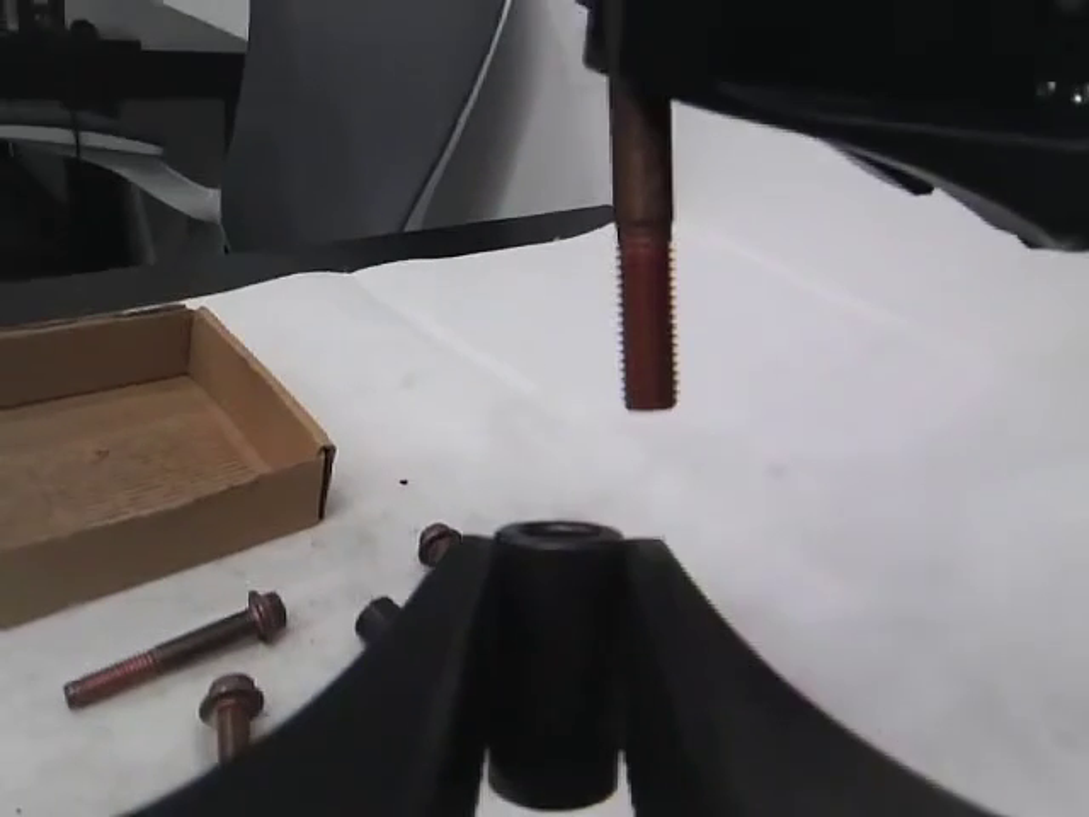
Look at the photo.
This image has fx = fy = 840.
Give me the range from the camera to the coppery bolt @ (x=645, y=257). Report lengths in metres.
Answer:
Roughly 0.127 metres
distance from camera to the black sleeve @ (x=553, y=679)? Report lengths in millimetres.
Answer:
Roughly 103 millimetres
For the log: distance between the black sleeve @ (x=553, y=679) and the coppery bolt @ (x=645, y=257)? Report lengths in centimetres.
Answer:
Roughly 6.2 centimetres
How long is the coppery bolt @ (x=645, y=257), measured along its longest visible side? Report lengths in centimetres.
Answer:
Roughly 4.8 centimetres
